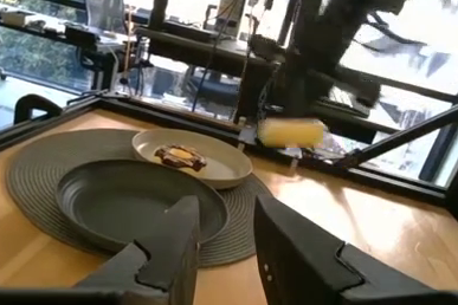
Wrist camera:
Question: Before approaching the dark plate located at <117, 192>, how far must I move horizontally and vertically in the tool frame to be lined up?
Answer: left 106mm, down 160mm

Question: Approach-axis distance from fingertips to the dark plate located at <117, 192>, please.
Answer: 331mm

